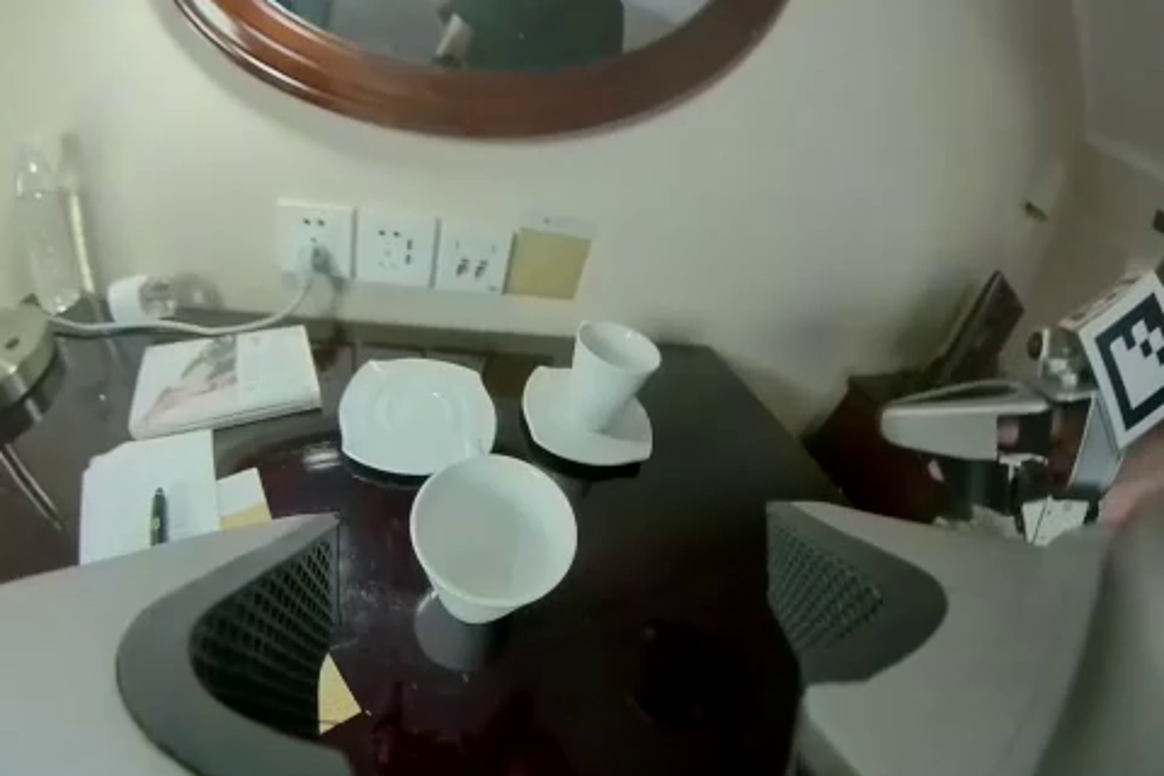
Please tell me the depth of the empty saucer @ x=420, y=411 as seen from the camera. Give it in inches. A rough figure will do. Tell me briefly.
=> Along the camera's viewing axis, the empty saucer @ x=420, y=411 is 13 in out.
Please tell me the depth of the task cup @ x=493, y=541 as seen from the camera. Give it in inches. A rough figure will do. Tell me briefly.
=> Along the camera's viewing axis, the task cup @ x=493, y=541 is 8 in out.
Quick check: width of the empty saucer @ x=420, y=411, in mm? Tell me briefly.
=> Edge to edge, the empty saucer @ x=420, y=411 spans 142 mm.
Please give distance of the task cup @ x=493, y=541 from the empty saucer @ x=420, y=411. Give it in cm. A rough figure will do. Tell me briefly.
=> The 3D distance between the task cup @ x=493, y=541 and the empty saucer @ x=420, y=411 comes to 16 cm.
